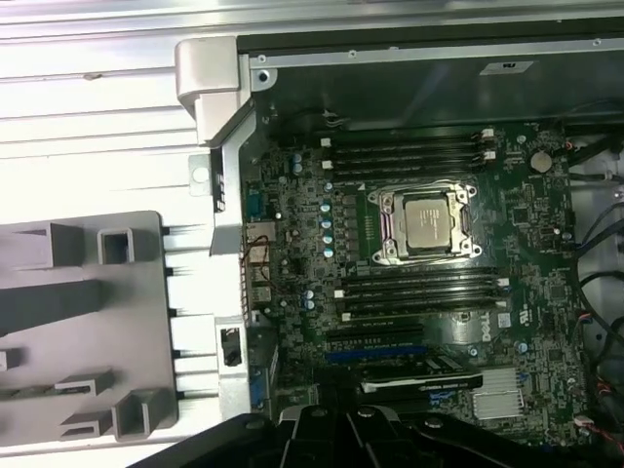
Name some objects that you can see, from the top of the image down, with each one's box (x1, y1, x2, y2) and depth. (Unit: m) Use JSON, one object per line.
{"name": "black cable", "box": [277, 106, 345, 132], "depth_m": 0.320}
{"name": "black cable", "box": [565, 117, 624, 137], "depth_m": 0.371}
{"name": "green computer motherboard", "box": [243, 123, 586, 445], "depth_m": 0.353}
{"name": "black cable", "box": [568, 133, 624, 167], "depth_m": 0.375}
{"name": "black cable", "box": [569, 173, 624, 183], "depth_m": 0.377}
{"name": "silver CPU processor", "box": [368, 181, 483, 265], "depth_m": 0.352}
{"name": "gray plastic tray", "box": [0, 212, 177, 447], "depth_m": 0.361}
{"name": "black cable", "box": [576, 219, 624, 259], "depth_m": 0.325}
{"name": "black cable", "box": [571, 260, 624, 346], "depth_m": 0.355}
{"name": "black cable", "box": [578, 270, 624, 371], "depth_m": 0.359}
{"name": "silver heat sink", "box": [472, 368, 524, 420], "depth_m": 0.346}

